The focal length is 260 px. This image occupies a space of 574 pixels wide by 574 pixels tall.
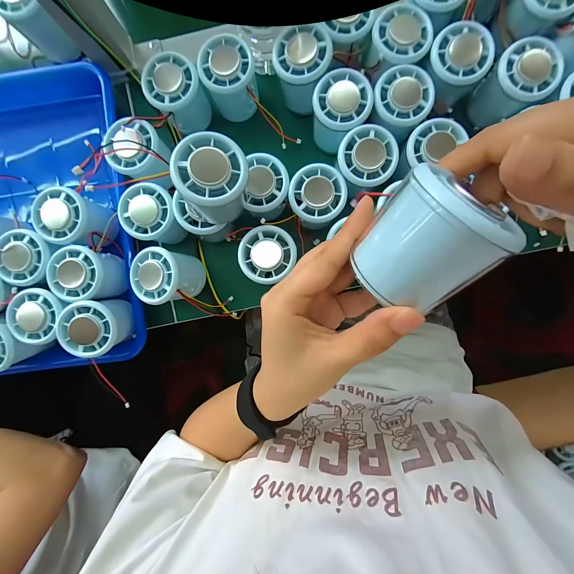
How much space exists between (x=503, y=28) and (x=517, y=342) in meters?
0.866

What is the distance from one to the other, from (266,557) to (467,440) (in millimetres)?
185

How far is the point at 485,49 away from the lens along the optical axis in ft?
0.817

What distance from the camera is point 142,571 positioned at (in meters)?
0.184

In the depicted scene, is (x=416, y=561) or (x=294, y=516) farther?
(x=294, y=516)

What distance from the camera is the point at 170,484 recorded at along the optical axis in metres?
0.238

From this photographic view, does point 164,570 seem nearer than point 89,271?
Yes

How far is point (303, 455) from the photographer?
0.244 meters

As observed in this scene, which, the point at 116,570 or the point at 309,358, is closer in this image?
the point at 309,358

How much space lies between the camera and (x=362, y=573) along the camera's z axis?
15.9 cm

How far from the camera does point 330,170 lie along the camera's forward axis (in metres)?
0.259

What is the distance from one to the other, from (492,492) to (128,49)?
54.0 cm

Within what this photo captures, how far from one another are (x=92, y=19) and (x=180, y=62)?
0.274 feet

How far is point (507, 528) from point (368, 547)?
0.089 m

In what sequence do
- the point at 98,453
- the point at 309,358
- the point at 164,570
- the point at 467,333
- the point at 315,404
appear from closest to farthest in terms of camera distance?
1. the point at 309,358
2. the point at 164,570
3. the point at 315,404
4. the point at 98,453
5. the point at 467,333

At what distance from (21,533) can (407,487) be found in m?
0.381

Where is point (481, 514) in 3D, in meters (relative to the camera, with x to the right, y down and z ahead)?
(0.128, 0.150, 0.174)

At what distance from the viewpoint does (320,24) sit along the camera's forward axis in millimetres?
252

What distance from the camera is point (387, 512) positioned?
0.624 feet

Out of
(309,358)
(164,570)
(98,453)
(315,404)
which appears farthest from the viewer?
(98,453)

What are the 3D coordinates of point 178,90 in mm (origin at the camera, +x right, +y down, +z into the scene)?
(-108, -195, 262)

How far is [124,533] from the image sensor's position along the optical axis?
20.6 centimetres

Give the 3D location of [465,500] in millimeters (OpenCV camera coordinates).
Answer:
(123, 147, 181)
